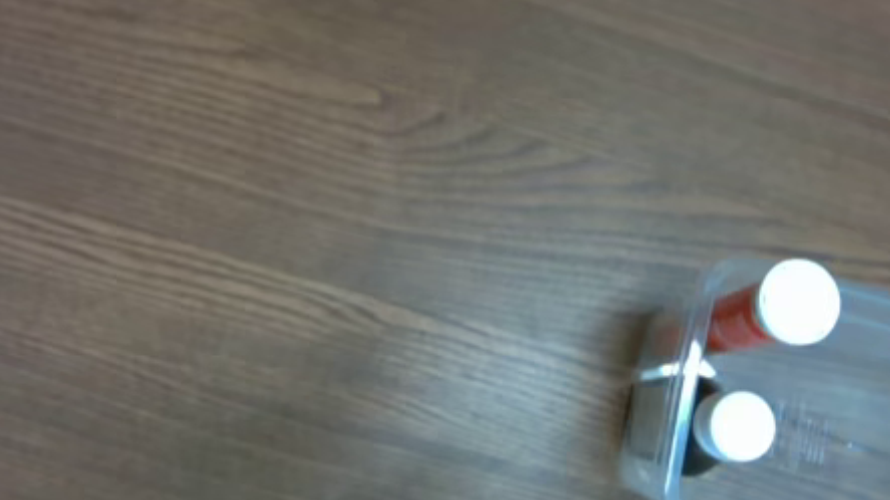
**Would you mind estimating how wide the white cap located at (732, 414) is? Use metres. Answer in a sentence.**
To grasp the white cap located at (732, 414), the gripper must open about 0.034m.

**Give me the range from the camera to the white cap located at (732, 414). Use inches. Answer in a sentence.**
In camera coordinates, the white cap located at (732, 414) has a depth of 11.0in.

